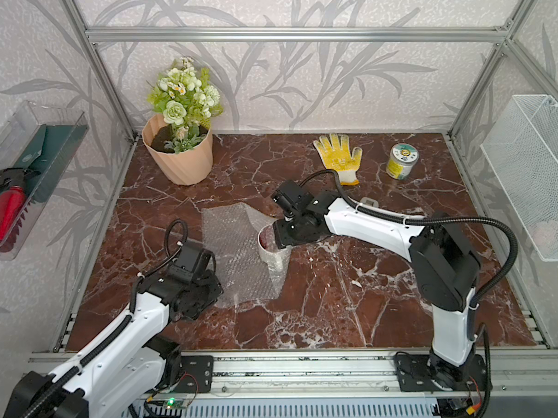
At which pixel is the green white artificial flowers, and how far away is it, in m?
(183, 93), 0.917 m
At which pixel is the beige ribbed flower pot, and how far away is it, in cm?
(190, 168), 98.3 cm
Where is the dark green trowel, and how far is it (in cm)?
(46, 153), 74.6 cm
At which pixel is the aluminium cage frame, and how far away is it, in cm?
(96, 37), 94.9 cm
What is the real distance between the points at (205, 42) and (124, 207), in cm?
55.7
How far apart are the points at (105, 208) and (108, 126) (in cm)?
27.1
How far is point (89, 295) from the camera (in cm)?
86.7
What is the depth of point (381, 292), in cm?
87.2
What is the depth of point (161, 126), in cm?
106.2
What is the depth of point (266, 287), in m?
0.867
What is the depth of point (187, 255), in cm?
67.8
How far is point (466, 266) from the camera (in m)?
0.520
